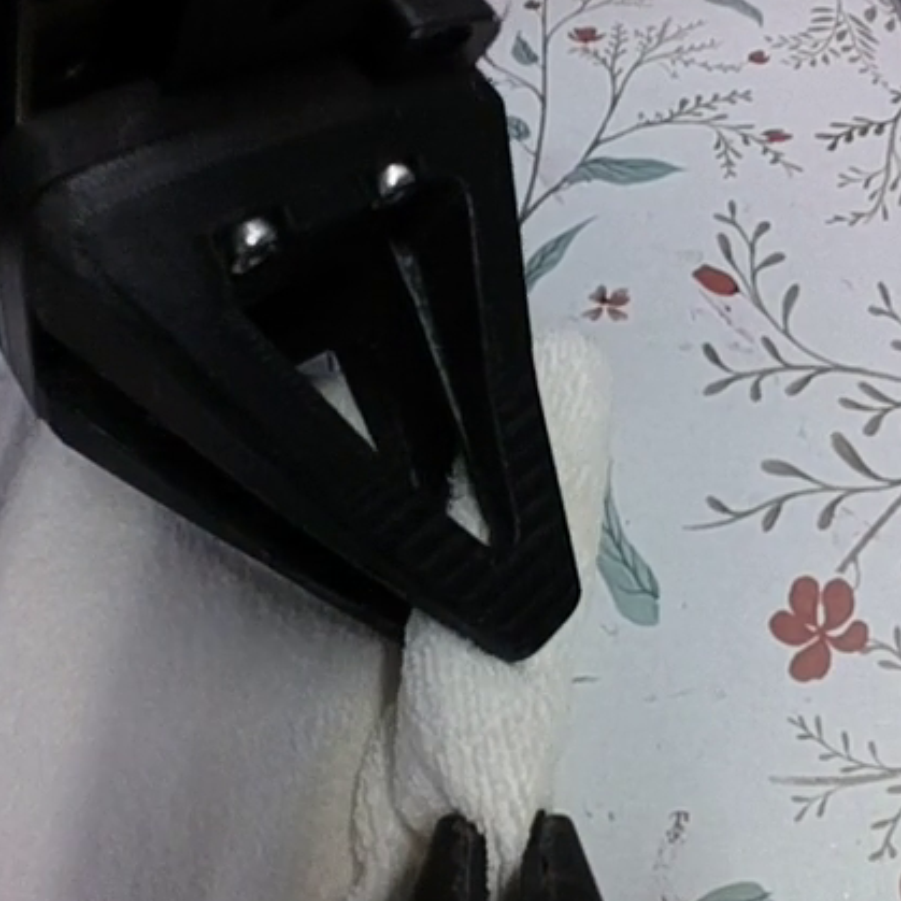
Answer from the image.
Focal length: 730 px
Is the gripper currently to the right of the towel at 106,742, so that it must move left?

yes

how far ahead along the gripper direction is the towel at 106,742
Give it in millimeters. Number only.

25

